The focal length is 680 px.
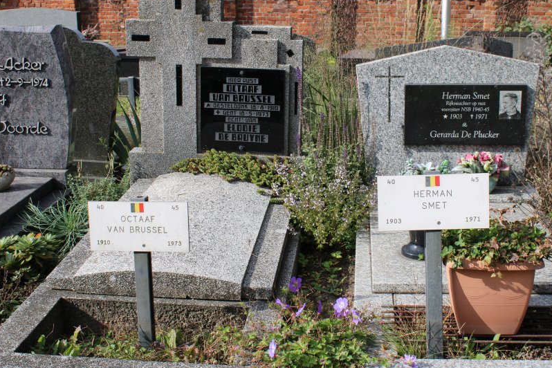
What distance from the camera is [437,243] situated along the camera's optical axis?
126 inches

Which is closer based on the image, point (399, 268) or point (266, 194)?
point (399, 268)

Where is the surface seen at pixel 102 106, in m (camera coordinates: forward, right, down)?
(6.67, -1.68, -0.75)

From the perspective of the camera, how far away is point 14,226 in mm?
5189

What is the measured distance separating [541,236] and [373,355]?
103 centimetres

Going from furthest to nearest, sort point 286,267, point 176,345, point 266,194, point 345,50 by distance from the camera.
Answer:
point 345,50 → point 266,194 → point 286,267 → point 176,345

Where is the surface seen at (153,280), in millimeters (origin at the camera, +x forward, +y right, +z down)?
(4019, -717, 564)

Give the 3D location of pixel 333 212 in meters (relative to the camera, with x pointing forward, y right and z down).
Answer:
(4.97, 0.42, 0.20)

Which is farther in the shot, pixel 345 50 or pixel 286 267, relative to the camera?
pixel 345 50

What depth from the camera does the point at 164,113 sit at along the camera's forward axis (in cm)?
601

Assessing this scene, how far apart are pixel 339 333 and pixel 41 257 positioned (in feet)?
7.84

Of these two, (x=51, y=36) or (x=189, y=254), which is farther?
(x=51, y=36)

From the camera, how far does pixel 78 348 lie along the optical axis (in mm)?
3745

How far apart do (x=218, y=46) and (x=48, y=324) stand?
9.25ft

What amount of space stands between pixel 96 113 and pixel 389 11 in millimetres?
8104

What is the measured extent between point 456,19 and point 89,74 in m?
9.19

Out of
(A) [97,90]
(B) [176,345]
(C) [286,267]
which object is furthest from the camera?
(A) [97,90]

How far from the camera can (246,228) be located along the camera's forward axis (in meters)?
4.70

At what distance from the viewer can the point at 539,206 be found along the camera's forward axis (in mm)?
4998

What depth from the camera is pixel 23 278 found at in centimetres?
464

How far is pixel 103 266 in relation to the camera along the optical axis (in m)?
4.16

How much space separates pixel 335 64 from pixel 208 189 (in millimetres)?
2817

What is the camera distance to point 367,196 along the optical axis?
5.08m
